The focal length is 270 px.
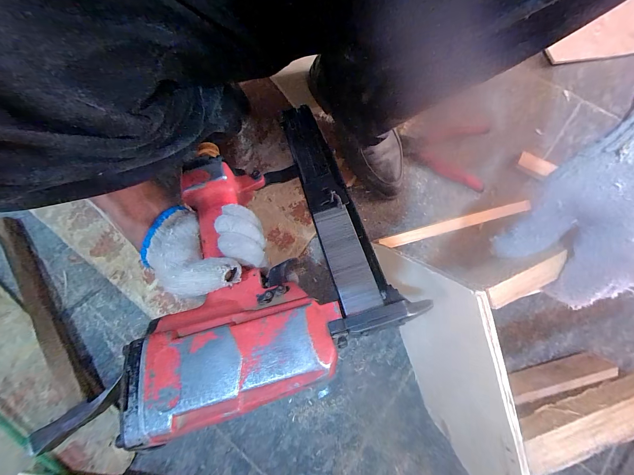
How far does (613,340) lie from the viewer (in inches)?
17.50

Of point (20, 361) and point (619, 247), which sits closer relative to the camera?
point (619, 247)

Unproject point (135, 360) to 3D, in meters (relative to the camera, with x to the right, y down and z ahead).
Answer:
(-0.132, 0.090, 0.198)

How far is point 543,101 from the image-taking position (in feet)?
1.840

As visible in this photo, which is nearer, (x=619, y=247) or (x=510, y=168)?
(x=619, y=247)

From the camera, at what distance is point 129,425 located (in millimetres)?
179

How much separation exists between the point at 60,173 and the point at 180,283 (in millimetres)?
113

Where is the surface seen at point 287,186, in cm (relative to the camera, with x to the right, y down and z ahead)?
(-5.6, -9.6, 50.6)

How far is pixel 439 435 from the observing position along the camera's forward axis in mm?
417

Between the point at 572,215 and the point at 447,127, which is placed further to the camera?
the point at 447,127

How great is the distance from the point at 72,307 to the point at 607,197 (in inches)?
27.22

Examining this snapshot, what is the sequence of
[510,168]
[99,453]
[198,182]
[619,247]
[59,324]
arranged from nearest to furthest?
[619,247], [198,182], [99,453], [59,324], [510,168]

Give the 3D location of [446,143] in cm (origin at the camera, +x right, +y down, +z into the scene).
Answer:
(25.6, -18.8, 53.9)

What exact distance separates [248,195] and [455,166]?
1.340 feet

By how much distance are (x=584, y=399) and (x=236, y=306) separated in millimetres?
295

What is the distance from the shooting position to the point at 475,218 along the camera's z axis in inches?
18.15

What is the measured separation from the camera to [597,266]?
17.3 centimetres

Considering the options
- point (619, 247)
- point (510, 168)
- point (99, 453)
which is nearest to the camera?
point (619, 247)

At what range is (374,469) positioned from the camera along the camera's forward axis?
1.337 feet

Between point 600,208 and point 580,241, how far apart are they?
0.077 feet

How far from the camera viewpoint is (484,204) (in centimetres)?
50.0

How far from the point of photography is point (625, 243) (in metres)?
0.163

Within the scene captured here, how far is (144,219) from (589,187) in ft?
1.223
